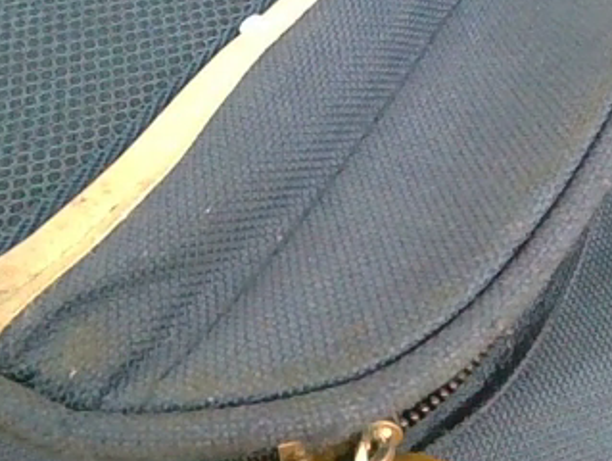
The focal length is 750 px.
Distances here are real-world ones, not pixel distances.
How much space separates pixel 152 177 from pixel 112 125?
0.011m

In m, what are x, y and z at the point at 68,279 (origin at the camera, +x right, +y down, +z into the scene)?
(-0.029, 0.006, 0.095)

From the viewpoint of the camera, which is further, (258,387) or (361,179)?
(361,179)

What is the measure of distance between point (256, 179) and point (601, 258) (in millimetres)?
66

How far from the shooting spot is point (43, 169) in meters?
0.105

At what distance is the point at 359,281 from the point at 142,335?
2.8cm

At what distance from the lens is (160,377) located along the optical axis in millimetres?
89

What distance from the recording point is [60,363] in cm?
9.0

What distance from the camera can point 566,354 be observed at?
0.403 feet

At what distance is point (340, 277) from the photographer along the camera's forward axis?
0.326ft

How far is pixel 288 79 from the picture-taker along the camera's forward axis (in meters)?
0.115

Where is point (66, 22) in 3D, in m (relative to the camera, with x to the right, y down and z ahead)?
(-0.037, -0.032, 0.118)

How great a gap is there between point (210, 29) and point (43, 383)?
5.9cm

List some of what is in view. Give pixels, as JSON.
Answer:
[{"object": "student bag", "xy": [327, 52]}]

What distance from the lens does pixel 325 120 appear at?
0.372ft

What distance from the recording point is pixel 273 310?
9.5 cm

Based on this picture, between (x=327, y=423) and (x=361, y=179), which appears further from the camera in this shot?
(x=361, y=179)

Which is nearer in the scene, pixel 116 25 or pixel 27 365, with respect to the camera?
pixel 27 365
